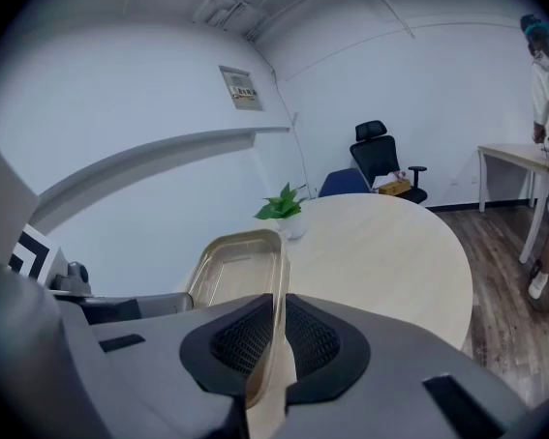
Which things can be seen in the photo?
The photo shows a round table, a shallow tray, a potted plant, a black office chair, a blue chair, a white table, part of a person and the gripper.
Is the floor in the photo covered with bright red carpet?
No, it is not.
Depth to the office chair at 378,158, please. Round it. Tell me briefly.
125 centimetres, roughly.
how much farther is pixel 367,198 compared to pixel 388,244
Round it. Tell me briefly.
Around 29 centimetres deeper.
If I drew a straight line from the office chair at 378,158 to pixel 282,213, how long would it be? Round it. Tell me briefly.
Roughly 145 centimetres in a straight line.
Which is further into the scene, pixel 393,134 or pixel 282,213? Answer in a sentence.
That would be pixel 393,134.
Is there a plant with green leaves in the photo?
Yes, a plant with green leaves is visible.
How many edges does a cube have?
Twelve edges.
